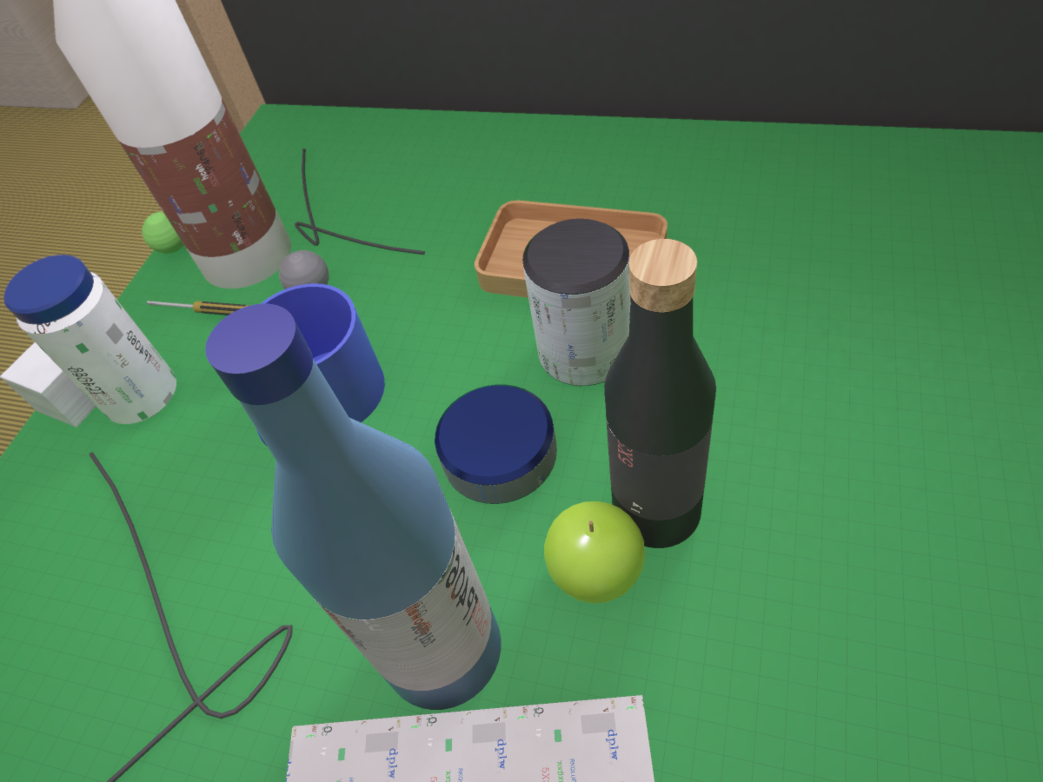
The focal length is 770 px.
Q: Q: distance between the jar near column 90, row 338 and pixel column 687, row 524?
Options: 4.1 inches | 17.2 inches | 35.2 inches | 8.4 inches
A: 17.2 inches
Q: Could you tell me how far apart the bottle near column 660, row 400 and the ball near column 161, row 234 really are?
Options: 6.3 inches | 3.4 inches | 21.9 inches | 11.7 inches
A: 21.9 inches
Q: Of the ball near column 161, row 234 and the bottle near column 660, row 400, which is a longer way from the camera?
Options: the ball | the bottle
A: the ball
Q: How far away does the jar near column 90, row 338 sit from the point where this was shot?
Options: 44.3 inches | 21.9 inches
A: 21.9 inches
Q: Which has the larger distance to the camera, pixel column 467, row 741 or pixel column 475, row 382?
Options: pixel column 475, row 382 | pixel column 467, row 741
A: pixel column 475, row 382
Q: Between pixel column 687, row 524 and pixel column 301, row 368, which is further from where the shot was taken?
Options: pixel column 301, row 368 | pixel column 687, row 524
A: pixel column 687, row 524
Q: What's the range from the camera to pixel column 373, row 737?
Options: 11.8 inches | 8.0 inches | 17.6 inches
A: 17.6 inches
